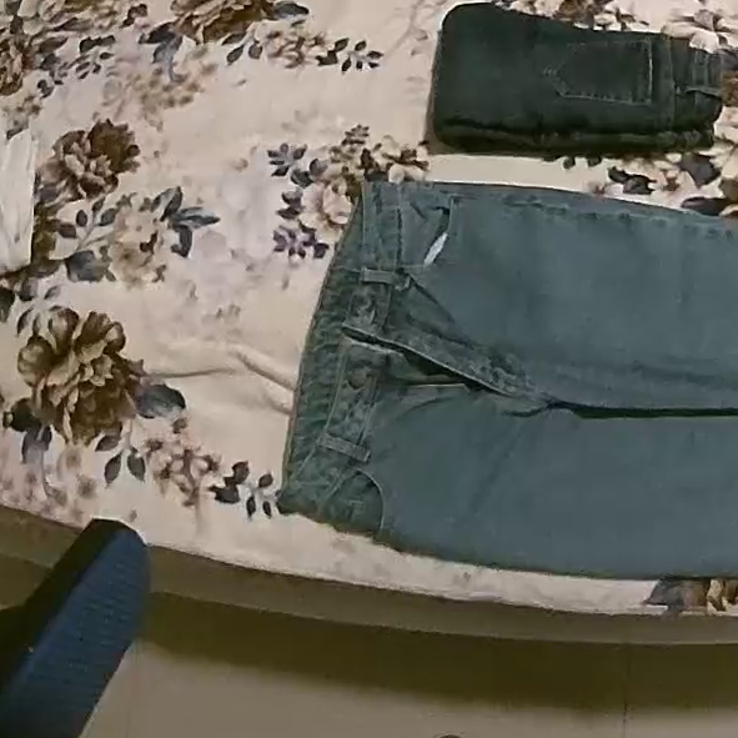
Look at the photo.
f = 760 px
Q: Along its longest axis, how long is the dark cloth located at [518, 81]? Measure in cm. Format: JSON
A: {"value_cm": 36.4}
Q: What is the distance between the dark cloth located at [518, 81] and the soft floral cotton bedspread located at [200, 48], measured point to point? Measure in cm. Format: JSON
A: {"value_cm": 48.2}
